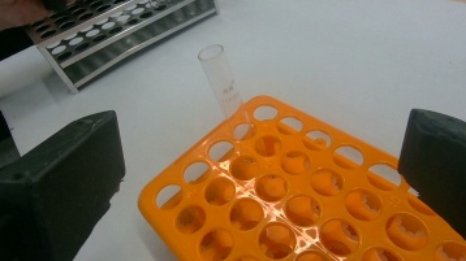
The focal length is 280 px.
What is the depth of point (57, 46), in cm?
34.1
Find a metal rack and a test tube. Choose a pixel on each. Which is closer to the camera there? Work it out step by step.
Metal rack: at (142, 8), depth: about 38.7 cm
Test tube: at (212, 59), depth: about 15.1 cm
Comparison: 15.1 < 38.7
Closer: test tube
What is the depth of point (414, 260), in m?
0.128
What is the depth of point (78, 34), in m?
0.356
